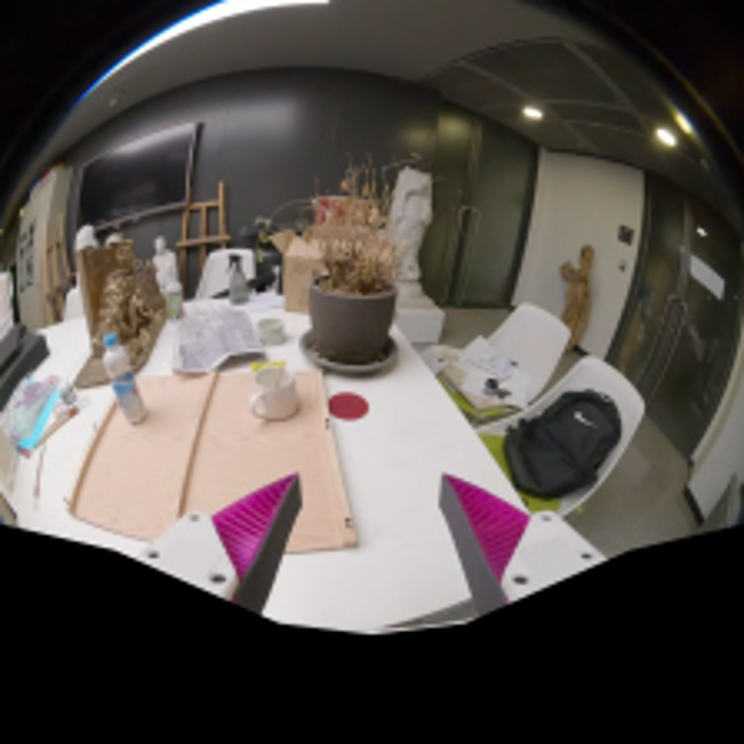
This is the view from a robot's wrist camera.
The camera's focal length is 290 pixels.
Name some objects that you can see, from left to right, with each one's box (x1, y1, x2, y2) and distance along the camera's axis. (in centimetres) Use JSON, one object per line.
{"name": "white plaster statue", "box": [153, 236, 179, 292], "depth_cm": 190.4}
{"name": "wooden easel", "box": [176, 183, 229, 289], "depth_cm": 204.4}
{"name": "white chair", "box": [196, 249, 256, 299], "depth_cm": 175.7}
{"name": "white mug", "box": [249, 369, 299, 422], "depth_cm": 53.5}
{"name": "white mug", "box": [259, 319, 286, 345], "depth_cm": 80.0}
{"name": "cardboard box", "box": [282, 239, 326, 316], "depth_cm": 93.8}
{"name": "potted dried plant", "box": [306, 169, 399, 365], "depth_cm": 65.0}
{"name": "red round coaster", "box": [329, 395, 369, 422], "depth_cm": 63.4}
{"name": "white plaster statue", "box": [389, 166, 435, 309], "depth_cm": 215.6}
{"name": "white chair", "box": [422, 302, 571, 402], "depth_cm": 130.8}
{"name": "white chair", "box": [478, 355, 644, 515], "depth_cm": 91.6}
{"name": "black backpack", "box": [505, 389, 621, 498], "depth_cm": 79.3}
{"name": "brown sculpture", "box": [561, 246, 595, 352], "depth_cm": 258.0}

